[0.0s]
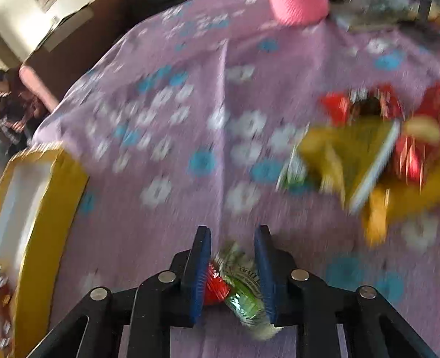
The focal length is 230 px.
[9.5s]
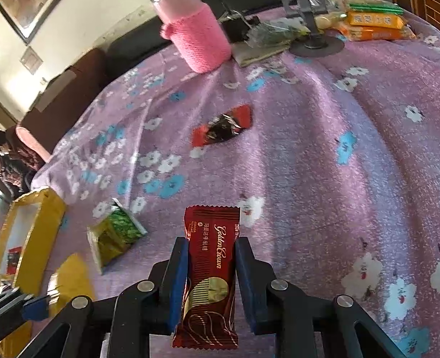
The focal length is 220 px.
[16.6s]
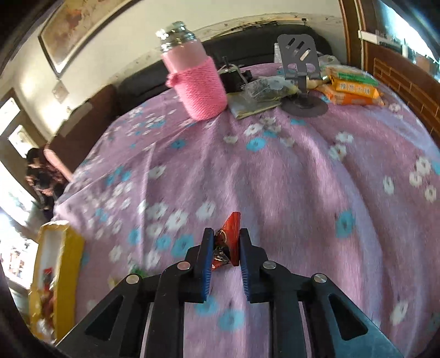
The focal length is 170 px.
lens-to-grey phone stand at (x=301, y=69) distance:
0.185 meters
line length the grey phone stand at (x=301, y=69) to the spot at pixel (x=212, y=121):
0.173 meters
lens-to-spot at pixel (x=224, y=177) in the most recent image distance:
0.192 meters
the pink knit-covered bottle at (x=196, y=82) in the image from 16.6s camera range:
0.225 meters
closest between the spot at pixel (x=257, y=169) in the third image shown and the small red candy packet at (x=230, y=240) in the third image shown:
the small red candy packet at (x=230, y=240) in the third image shown
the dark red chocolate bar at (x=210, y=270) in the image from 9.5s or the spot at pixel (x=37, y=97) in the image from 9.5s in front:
the dark red chocolate bar at (x=210, y=270) in the image from 9.5s
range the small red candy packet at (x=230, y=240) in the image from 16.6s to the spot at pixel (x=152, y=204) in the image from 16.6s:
0.134 meters
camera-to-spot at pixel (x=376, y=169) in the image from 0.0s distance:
0.083 meters
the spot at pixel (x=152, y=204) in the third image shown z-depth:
0.204 meters
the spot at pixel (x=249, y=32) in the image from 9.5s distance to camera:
0.292 meters
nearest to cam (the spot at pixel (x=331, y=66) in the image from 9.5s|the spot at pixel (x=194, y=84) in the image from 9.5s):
the spot at pixel (x=331, y=66) in the image from 9.5s
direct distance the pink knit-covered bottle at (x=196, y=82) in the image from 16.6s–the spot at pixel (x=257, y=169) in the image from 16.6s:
0.170 meters
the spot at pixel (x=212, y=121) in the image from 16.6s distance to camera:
0.276 meters
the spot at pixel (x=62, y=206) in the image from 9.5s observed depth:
0.274 meters
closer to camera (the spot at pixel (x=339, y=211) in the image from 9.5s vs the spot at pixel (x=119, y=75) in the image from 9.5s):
the spot at pixel (x=339, y=211) in the image from 9.5s
